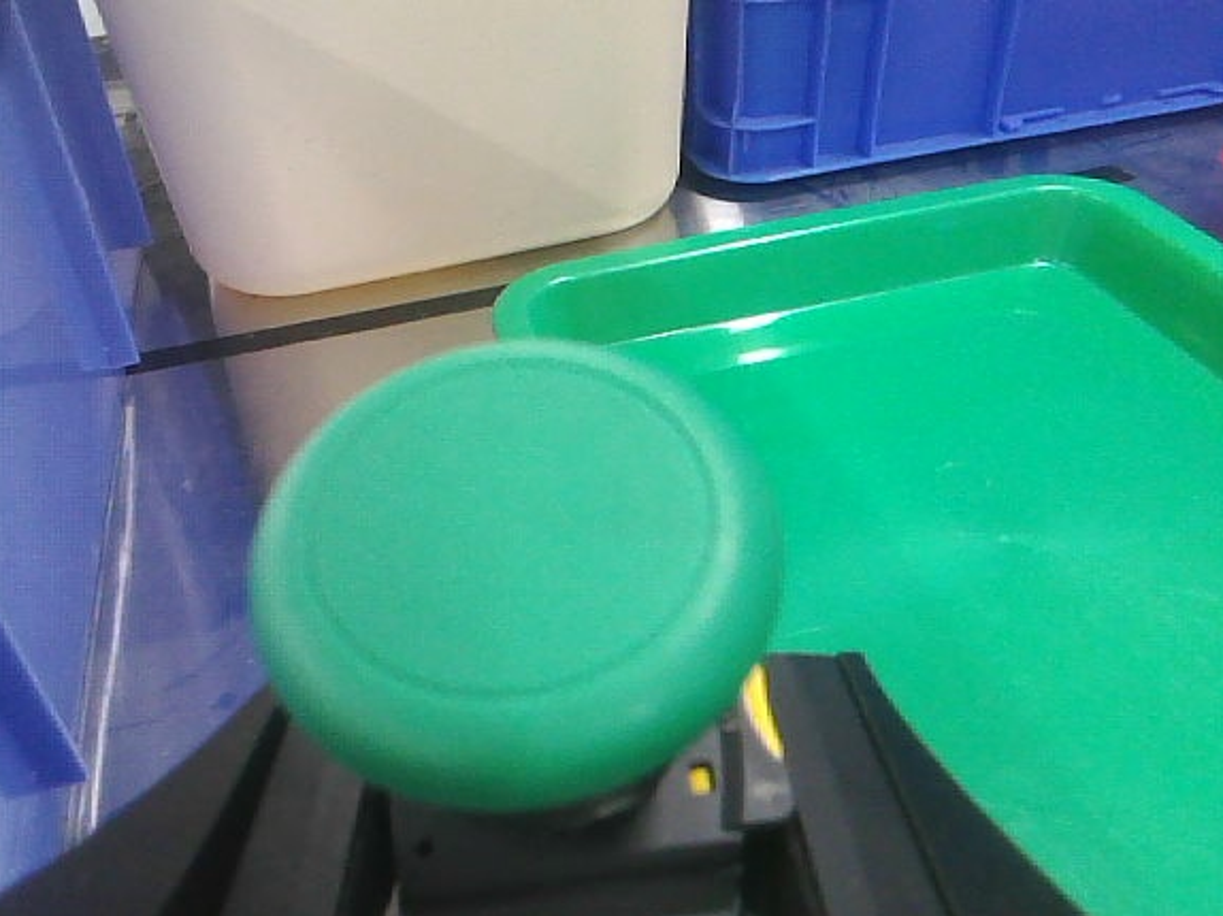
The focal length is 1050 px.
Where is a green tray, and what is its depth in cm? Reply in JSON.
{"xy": [1000, 388], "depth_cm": 36.6}
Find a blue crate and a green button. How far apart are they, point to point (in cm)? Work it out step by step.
Blue crate: at (804, 86), depth ≈ 47.5 cm
Green button: at (520, 559), depth ≈ 7.1 cm
Difference across the image ≈ 20.8 cm
Depth difference = 47.5 - 7.1 = 40.4 cm
Distance = √(difference across the image² + depth difference²) = √(20.8² + 40.4²) = 45.4 cm
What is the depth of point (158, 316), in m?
0.447
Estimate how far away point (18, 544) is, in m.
0.256
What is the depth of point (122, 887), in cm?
7.4
